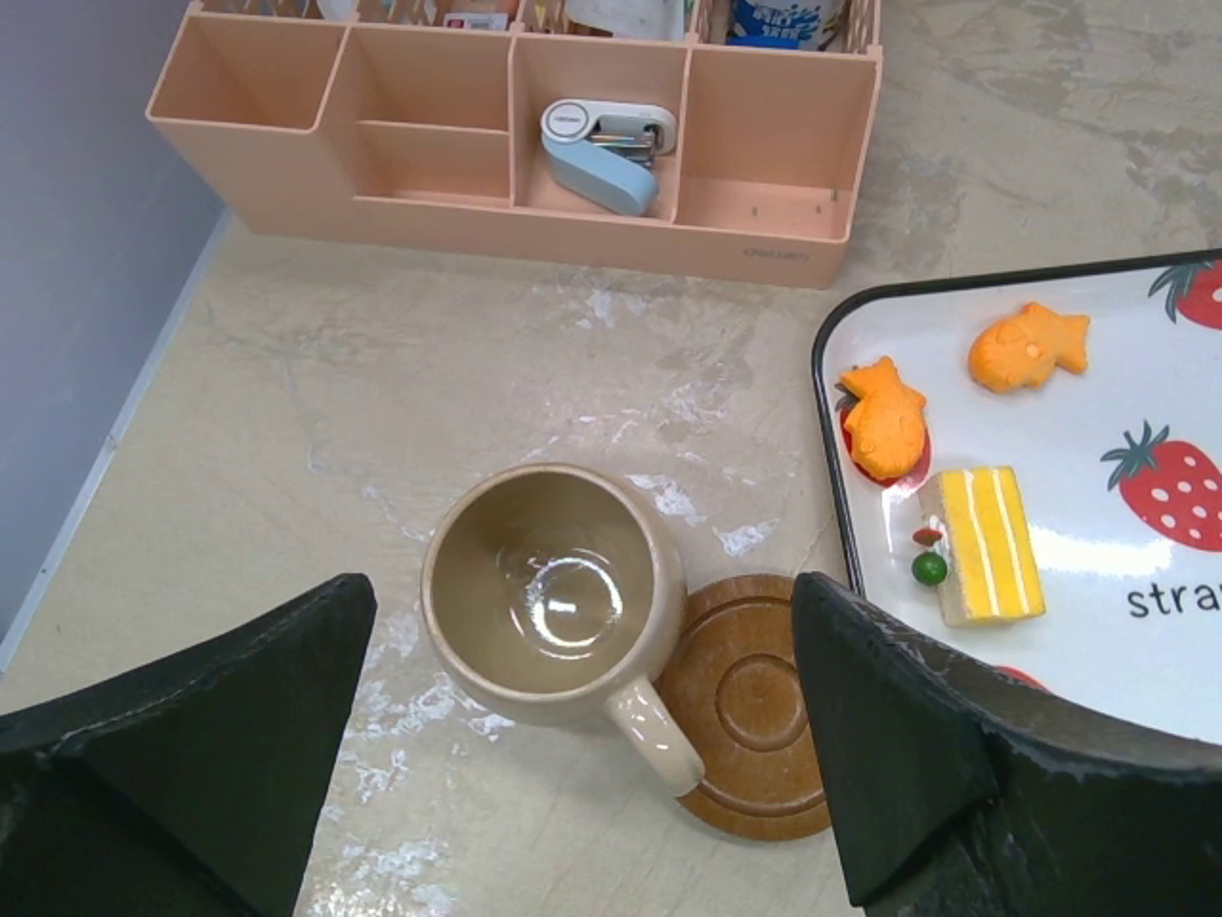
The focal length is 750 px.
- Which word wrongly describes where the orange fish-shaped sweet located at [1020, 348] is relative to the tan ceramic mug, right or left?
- Left
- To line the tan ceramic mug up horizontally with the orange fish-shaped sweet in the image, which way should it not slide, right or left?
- Left
